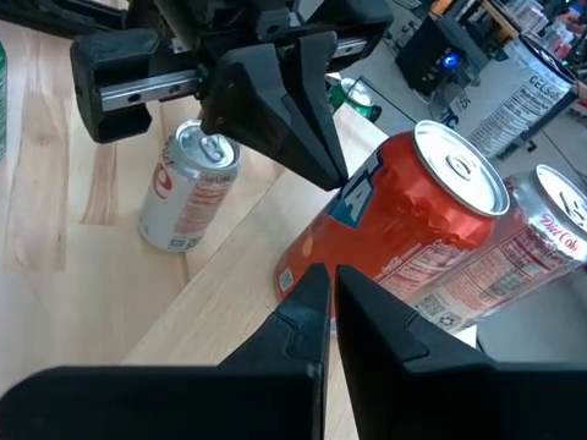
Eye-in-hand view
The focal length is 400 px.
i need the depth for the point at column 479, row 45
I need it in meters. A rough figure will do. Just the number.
3.46
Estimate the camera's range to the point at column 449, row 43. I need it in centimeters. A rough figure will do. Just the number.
317
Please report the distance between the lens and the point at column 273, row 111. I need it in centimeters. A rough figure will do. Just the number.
19
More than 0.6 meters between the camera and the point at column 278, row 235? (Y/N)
N
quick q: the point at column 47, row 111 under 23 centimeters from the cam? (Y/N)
N
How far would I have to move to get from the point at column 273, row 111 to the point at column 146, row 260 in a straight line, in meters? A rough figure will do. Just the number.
0.23
